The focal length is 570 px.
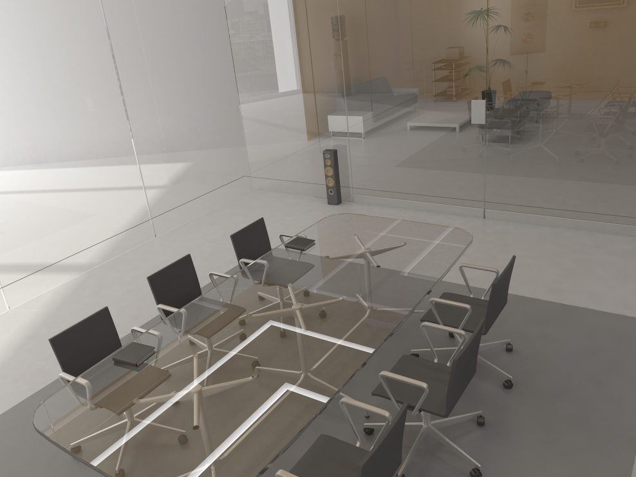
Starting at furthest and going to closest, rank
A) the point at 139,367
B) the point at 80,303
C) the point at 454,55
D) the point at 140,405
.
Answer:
the point at 454,55, the point at 80,303, the point at 139,367, the point at 140,405

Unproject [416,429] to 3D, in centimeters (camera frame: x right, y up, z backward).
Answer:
(58, -113, -337)

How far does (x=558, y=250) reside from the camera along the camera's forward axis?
5.55 metres

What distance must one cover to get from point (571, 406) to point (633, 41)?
3.37 metres

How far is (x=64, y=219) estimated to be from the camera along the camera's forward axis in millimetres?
5894

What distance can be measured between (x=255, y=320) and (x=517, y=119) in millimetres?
3793

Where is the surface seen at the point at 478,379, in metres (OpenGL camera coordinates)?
(1.09, -0.96, -3.88)

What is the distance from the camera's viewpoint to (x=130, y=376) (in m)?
3.07

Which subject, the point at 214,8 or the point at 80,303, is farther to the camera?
the point at 214,8

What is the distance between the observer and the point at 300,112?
733cm

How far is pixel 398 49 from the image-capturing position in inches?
247

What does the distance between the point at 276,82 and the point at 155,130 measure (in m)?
1.69

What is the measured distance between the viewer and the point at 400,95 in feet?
21.2

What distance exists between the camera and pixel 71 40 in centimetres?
570

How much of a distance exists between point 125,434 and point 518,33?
4.97 metres

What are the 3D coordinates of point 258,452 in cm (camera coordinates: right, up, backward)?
(-26, -92, -246)

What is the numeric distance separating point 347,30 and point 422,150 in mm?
1604

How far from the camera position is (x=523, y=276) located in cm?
514

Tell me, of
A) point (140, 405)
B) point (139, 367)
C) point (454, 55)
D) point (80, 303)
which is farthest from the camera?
point (454, 55)

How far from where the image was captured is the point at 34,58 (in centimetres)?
541

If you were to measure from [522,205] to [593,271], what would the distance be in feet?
4.16

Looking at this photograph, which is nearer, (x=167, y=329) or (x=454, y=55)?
(x=167, y=329)
